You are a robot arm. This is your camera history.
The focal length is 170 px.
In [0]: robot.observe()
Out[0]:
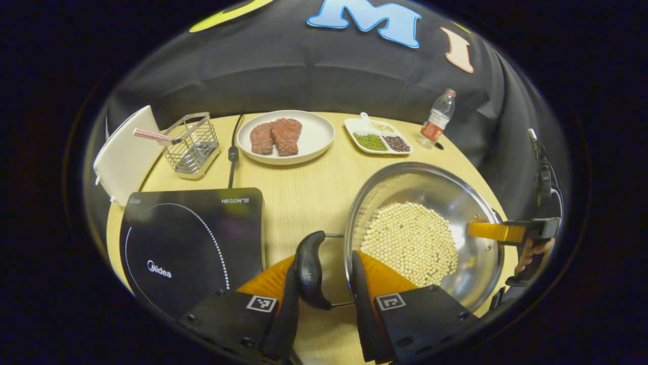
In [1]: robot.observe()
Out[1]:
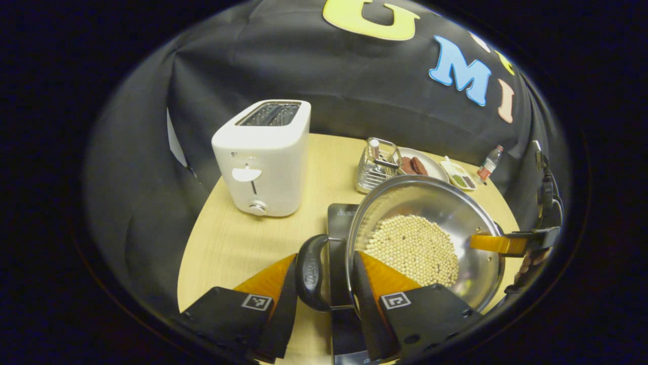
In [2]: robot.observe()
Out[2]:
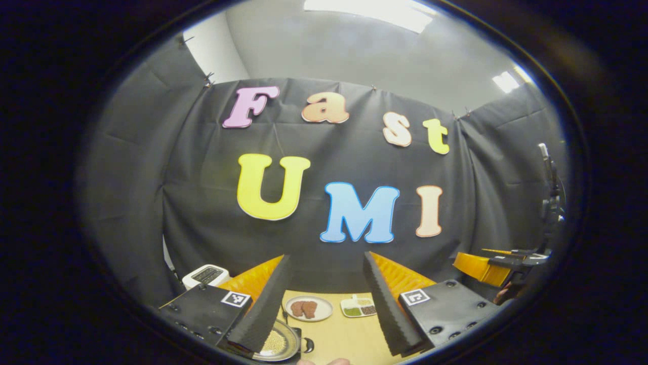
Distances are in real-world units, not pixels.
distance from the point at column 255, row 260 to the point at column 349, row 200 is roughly 57.3 centimetres
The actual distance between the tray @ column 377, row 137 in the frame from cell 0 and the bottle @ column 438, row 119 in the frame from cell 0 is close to 20.5 centimetres.
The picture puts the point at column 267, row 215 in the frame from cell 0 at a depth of 22.4 centimetres.
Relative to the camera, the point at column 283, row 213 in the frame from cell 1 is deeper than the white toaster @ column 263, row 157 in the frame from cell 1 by 9.4 centimetres.
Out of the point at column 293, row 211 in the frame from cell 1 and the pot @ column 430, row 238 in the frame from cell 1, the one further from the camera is the point at column 293, row 211 in the frame from cell 1.
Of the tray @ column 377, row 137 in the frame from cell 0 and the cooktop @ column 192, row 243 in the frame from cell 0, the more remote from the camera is the tray.
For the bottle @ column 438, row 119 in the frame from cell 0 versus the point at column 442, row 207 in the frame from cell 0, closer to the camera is the point at column 442, row 207 in the frame from cell 0.
